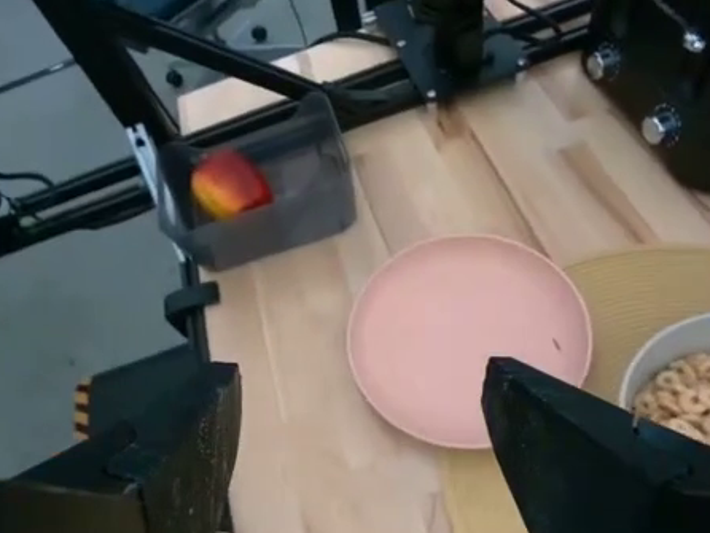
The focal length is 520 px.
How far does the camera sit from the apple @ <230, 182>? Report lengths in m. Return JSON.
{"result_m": 0.523}
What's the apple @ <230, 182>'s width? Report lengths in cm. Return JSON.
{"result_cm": 7.1}
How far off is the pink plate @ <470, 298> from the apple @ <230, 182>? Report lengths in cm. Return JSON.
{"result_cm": 26.1}
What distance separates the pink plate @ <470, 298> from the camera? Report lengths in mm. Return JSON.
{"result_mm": 472}
